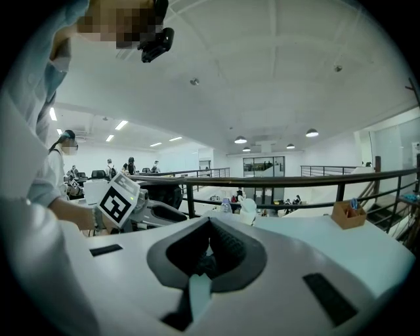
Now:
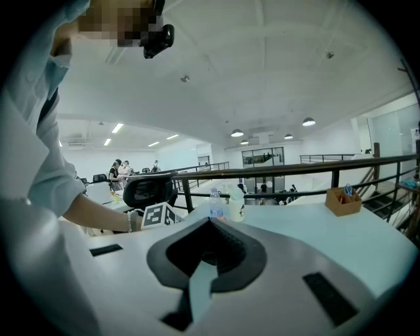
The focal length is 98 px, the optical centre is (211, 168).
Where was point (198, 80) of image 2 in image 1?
[206, 84]
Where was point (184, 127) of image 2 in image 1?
[188, 130]
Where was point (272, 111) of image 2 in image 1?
[276, 120]
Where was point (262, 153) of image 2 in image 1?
[263, 161]
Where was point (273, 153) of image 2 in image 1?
[274, 162]
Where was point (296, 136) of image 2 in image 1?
[298, 147]
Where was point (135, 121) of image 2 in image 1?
[140, 119]
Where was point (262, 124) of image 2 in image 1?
[265, 132]
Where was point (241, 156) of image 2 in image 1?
[242, 163]
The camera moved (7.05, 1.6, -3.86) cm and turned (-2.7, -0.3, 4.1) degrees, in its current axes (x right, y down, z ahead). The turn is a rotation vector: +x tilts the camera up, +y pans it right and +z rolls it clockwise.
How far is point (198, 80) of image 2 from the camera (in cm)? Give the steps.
Match in image 1: (206, 84)
Lens distortion: too large to triangulate
Estimated depth ≈ 248.0 cm
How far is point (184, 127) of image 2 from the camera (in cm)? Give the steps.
Match in image 1: (188, 130)
Lens distortion: small
With the camera's turn undone = (188, 130) rotated by (2.7, 0.3, -4.1) degrees = (185, 126)
Parallax in x = 185 - 184 = 1 px, too small to triangulate
Estimated depth ≈ 331.7 cm
